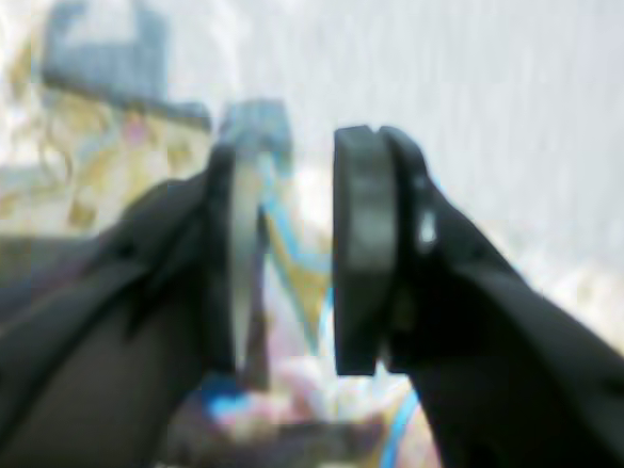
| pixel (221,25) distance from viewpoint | 6.7 inches |
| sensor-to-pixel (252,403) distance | 7.2 inches |
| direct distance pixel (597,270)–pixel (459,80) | 3.4 inches |
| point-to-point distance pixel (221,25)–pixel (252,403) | 4.6 inches |
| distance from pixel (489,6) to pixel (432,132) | 1.9 inches |
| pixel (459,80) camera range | 7.5 inches |
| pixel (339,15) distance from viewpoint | 7.1 inches |
